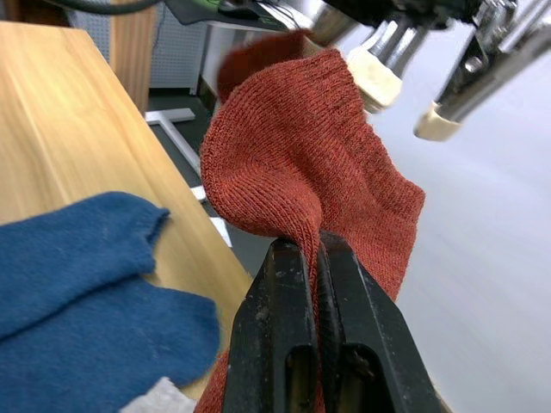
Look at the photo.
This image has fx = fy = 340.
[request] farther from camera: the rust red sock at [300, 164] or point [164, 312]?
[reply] point [164, 312]
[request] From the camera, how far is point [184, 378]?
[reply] 9 inches
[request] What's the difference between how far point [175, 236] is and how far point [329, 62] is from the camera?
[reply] 8 inches
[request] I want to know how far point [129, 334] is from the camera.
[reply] 9 inches
